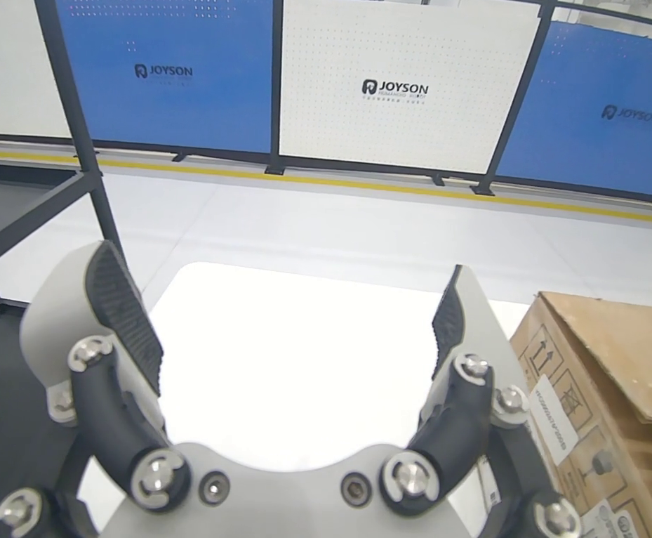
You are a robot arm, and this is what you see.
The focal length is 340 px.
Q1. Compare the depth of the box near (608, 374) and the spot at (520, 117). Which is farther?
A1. The spot at (520, 117).

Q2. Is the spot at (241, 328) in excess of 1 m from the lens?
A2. Nope.

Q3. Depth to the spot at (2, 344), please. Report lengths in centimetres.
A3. Around 59.4 cm.

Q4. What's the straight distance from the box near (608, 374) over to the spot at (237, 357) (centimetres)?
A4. Around 31.5 cm.

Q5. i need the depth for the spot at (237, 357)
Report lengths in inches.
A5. Around 14.8 in.

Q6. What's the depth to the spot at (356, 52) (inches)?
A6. Around 75.3 in.

